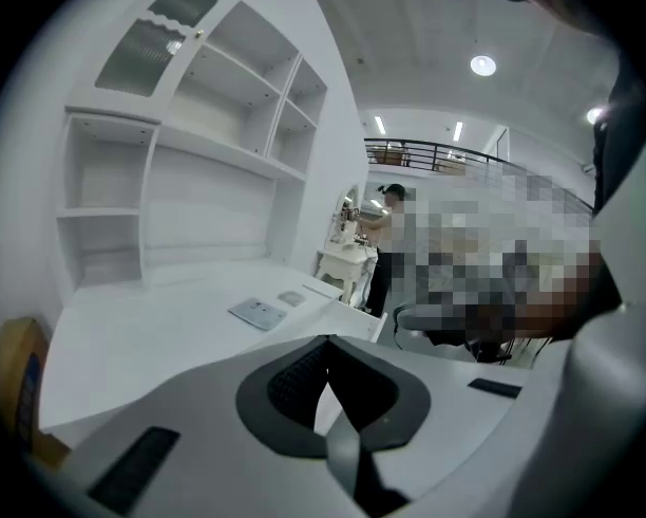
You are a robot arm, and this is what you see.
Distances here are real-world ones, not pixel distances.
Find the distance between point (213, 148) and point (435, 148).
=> 4.9 meters
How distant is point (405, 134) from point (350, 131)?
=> 3.9 meters
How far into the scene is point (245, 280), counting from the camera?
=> 0.6 meters
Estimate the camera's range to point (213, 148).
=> 0.5 meters
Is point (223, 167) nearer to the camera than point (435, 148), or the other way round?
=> point (223, 167)
